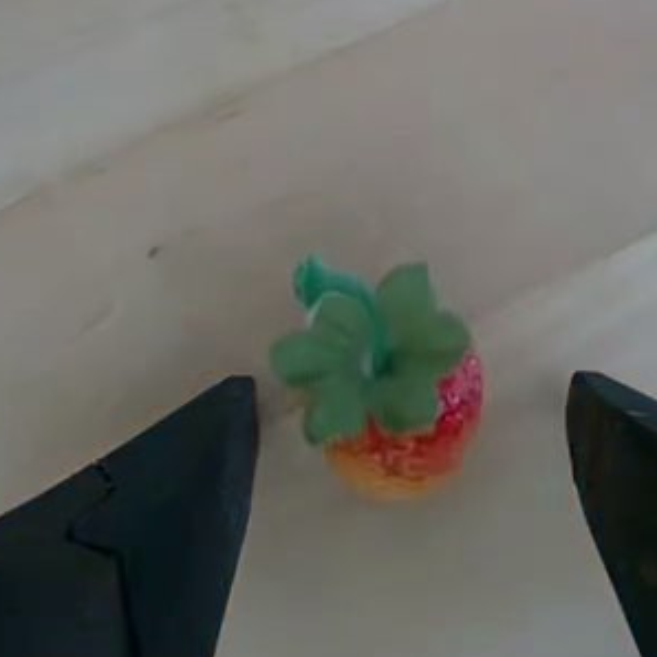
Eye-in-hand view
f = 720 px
**Question:** Compute the real length of the small strawberry. Tell me briefly.
**Answer:** 3.5 centimeters or so.

**Question:** Quick one: is the small strawberry under 4.7 centimeters wide? True or false?
**Answer:** True

